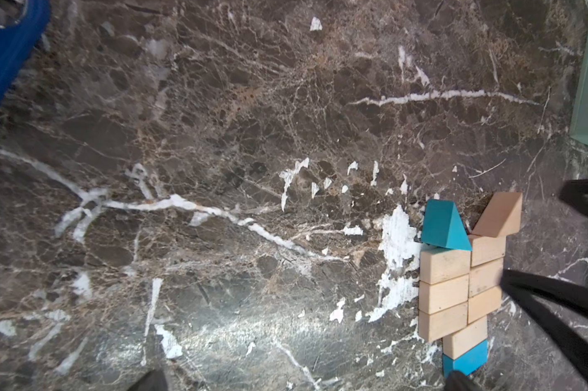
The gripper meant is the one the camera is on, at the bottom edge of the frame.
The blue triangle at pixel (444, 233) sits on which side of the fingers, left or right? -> right
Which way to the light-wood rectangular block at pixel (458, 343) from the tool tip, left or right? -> right
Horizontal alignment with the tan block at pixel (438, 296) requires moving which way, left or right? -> right
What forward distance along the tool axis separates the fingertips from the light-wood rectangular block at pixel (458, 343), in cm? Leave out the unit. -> 16
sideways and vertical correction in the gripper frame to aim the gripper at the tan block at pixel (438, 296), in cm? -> right by 14, down by 10
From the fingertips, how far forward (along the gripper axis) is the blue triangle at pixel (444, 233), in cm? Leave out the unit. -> 17
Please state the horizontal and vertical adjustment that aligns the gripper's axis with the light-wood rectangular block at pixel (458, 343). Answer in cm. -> right by 17, down by 16
